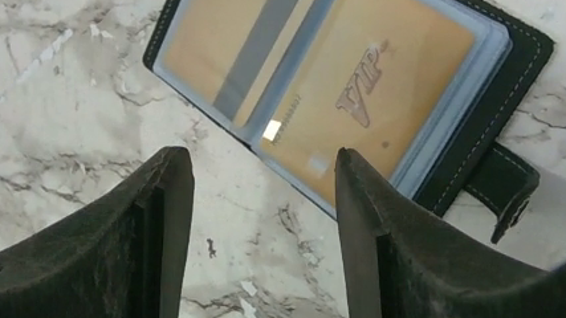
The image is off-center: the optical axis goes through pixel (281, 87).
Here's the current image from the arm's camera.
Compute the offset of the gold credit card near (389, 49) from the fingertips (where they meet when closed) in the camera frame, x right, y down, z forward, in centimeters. [4.5, -3.3, 6.6]
